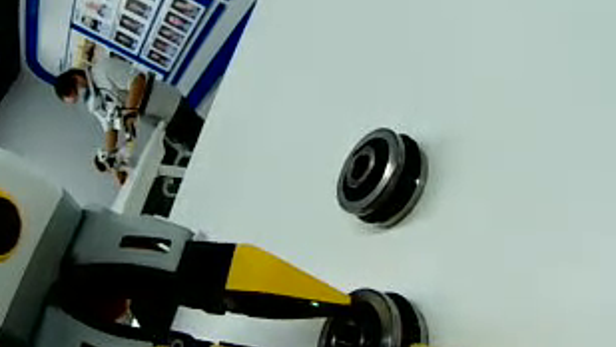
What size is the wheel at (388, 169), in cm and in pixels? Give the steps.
Actual size ≈ 4.0 cm
Opposite edges: (357, 216), (409, 138)
Size in the image = √((409 − 357)² + (216 − 138)²) = 94 px
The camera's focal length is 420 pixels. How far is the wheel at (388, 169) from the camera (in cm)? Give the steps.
Distance from the camera = focal length × actual size ÷ size in the image = 420 × 4.0 ÷ 94 = 17.9 cm
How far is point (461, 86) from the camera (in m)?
0.180
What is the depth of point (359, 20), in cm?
33.0
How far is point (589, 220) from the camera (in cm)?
9.8
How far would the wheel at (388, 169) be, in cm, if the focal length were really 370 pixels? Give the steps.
Distance from the camera = focal length × actual size ÷ size in the image = 370 × 4.0 ÷ 94 = 15.7 cm
